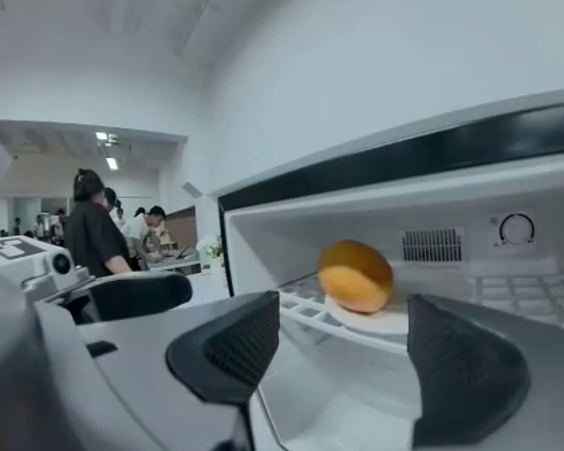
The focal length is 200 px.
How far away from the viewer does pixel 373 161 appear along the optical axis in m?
0.101

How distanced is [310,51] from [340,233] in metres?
1.146

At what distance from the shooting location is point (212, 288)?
1351mm

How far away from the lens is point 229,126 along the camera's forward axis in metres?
1.755

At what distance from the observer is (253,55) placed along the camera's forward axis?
1378 millimetres

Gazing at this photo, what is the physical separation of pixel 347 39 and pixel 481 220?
104.6 cm

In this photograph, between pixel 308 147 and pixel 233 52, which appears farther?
pixel 233 52

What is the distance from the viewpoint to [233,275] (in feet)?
0.885

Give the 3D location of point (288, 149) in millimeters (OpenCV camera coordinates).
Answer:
(27, -442, 1133)

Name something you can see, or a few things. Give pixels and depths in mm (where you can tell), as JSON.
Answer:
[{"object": "white plate", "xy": [375, 320]}, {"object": "bun", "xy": [354, 273], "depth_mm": 166}]

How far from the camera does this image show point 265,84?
126.4 centimetres

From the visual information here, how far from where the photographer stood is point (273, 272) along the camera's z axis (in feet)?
0.972

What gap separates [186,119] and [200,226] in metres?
1.237

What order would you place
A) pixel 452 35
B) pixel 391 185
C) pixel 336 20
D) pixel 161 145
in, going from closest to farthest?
pixel 391 185 < pixel 452 35 < pixel 336 20 < pixel 161 145

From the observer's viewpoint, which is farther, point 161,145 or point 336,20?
point 161,145

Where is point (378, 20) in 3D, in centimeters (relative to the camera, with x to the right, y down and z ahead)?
(37.2, -91.9, 55.9)

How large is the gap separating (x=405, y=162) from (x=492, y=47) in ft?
2.650

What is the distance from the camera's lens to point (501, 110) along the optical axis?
33.5cm
